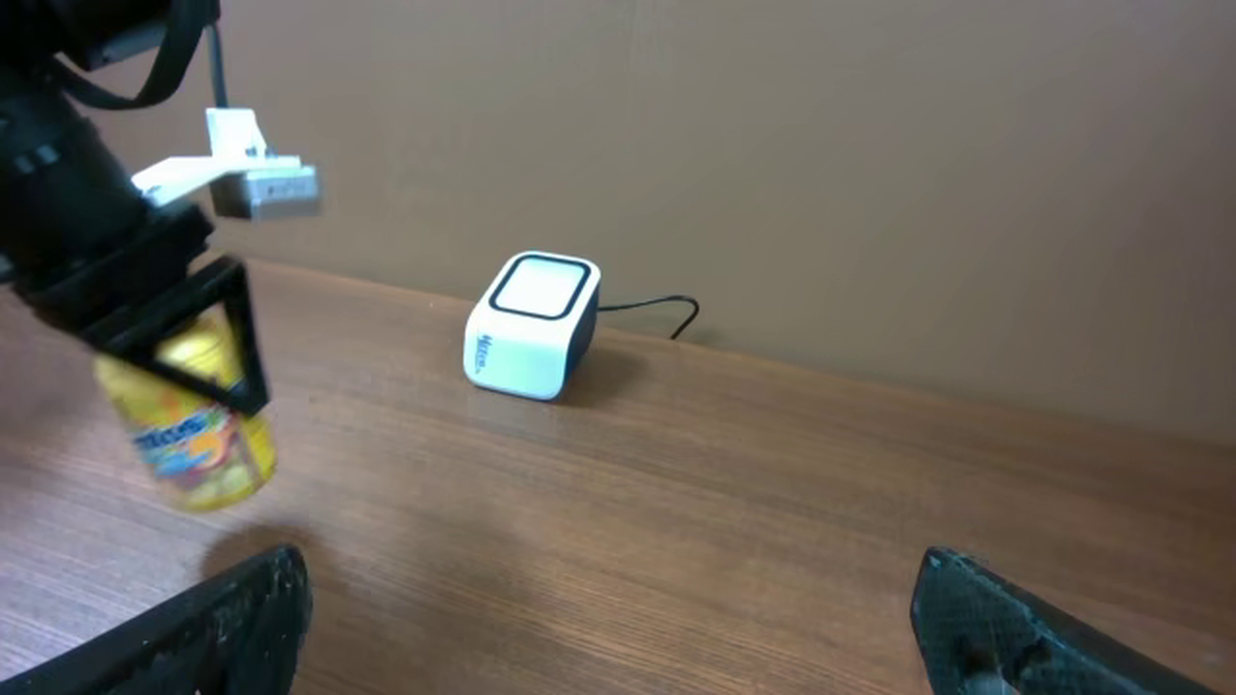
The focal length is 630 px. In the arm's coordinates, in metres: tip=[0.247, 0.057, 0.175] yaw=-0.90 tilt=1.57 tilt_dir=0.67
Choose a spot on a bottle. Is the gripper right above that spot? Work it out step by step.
Bottle: at (199, 435)
Spot straight below the gripper: below the image
Gap right in the image ≈ -0.189 m
Gap up in the image ≈ 0.175 m
Image right, in the arm's axes = (cos(yaw), sin(yaw)) = (cos(-0.90), sin(-0.90)) = (0.622, -0.783)
Image up, in the arm's axes = (-sin(yaw), cos(yaw)) = (0.783, 0.622)
Move = gap right × image right + gap up × image up = -0.189 × (0.622, -0.783) + 0.175 × (0.783, 0.622) = (0.019, 0.257) m
New position = tip + move = (0.247, 0.057) + (0.019, 0.257) = (0.266, 0.314) m
Distance to move = √(0.019² + 0.257²) = 0.258 m
Lined up (within 0.02 m)? 0.258 ≥ 0.02, so no
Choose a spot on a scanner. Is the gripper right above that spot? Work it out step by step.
Scanner: at (532, 323)
Spot straight below the gripper: below the image
Gap right in the image ≈ -0.059 m
Gap up in the image ≈ 0.393 m
Image right, in the arm's axes = (cos(yaw), sin(yaw)) = (cos(-0.90), sin(-0.90)) = (0.622, -0.783)
Image up, in the arm's axes = (-sin(yaw), cos(yaw)) = (0.783, 0.622)
Move = gap right × image right + gap up × image up = -0.059 × (0.622, -0.783) + 0.393 × (0.783, 0.622) = (0.271, 0.291) m
New position = tip + move = (0.247, 0.057) + (0.271, 0.291) = (0.518, 0.348) m
Distance to move = √(0.271² + 0.291²) = 0.398 m
Lined up (within 0.02 m)? 0.398 ≥ 0.02, so no
